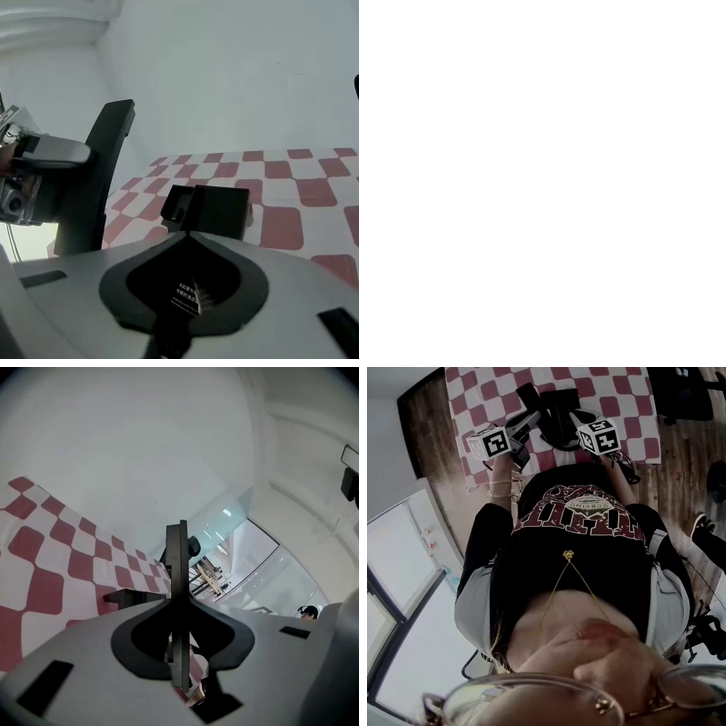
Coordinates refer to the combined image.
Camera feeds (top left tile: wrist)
Question: Looking at this photo, would you say point (79, 130) is nearer to the camera than point (263, 124)?
Answer: No

Question: Do you think the handset at (101, 175) or point (143, 238) is closer to the camera? Tell me briefly.
Answer: Should be the handset at (101, 175).

Question: How much is the distance from point (118, 72) to the handset at (101, 175)? Tell me briefly.
Answer: That's roughly 60 inches.

Question: What depth does the camera see point (155, 214) at? Tell me briefly.
Answer: Looks like 13 inches.

Question: Of the two, point (118, 72) and point (150, 173), which is closest to the camera? Tell me briefly.
Answer: Point (150, 173) is closest.

Question: What's the z-distance of point (146, 208) from the camera? Tell me briefly.
Answer: 14 inches from the camera.

Question: Compute the norm of the vector from point (79, 130) to point (150, 173). Tell me briefly.
Answer: Just about 42 inches.

